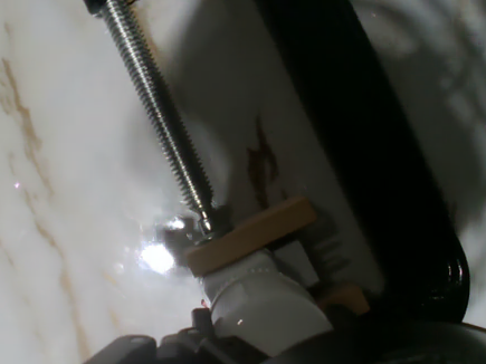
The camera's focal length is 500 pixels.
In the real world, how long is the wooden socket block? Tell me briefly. It's about 6.9 centimeters long.
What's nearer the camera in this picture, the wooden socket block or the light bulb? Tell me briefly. Going with the light bulb.
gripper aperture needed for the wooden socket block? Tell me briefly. Somewhere near 1.6 centimeters.
